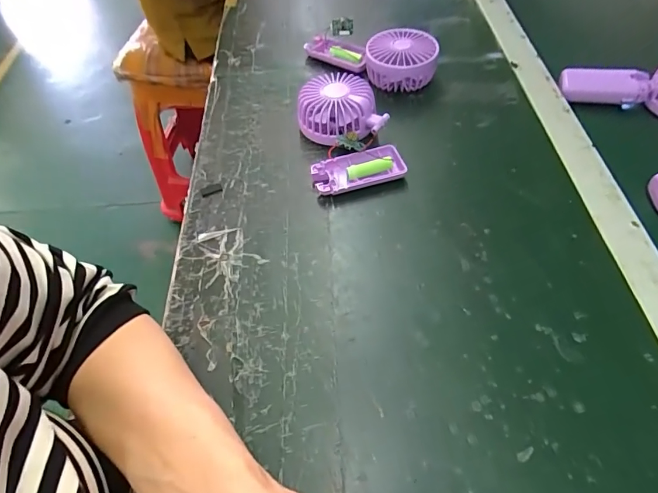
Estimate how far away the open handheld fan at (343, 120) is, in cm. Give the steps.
Edge pixels: (330, 72), (361, 189)
Physical size ≈ 12.9 cm
Size in pixels = √((361 − 330)² + (189 − 72)²) = 121 px
Focal length ≈ 420 px
Depth = focal length × physical size / size in pixels = 420 × 12.9 / 121 = 44.8 cm
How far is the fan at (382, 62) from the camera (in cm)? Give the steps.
Edge pixels: (304, 49), (439, 49)
Physical size ≈ 17.4 cm
Size in pixels = 439 − 304 = 135 px
Depth = focal length × physical size / size in pixels = 420 × 17.4 / 135 = 54.1 cm
